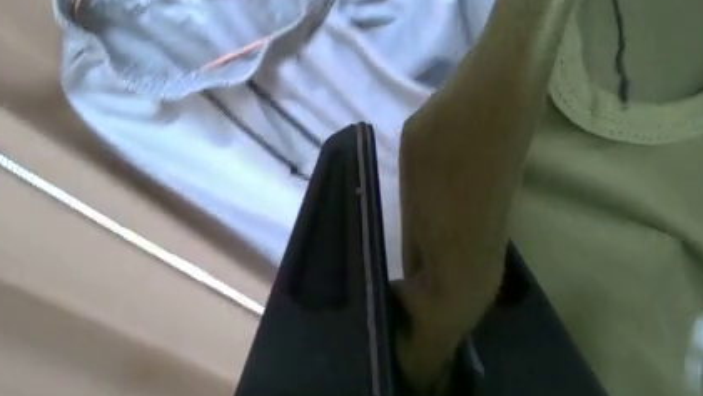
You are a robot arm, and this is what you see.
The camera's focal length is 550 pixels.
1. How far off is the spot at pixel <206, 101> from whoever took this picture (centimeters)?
Somewhere near 47.4 centimeters.
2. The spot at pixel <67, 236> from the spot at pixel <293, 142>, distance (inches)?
I'd say 10.1 inches.
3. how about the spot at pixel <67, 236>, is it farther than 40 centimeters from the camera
yes
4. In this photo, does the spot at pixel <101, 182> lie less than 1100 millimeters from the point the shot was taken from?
yes
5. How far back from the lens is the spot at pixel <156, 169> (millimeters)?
Approximately 534 millimeters.
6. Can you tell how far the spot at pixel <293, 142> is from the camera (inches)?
Estimated at 19.3 inches.
